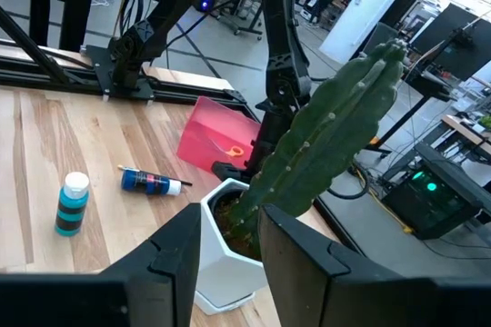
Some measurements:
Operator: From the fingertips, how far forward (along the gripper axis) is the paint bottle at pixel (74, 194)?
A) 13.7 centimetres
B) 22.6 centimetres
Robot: B
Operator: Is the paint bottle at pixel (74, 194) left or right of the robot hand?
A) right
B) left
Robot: B
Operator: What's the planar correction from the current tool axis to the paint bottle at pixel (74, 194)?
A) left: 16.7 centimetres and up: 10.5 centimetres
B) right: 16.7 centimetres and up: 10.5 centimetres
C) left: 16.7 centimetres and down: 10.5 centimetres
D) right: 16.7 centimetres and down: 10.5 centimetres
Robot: C
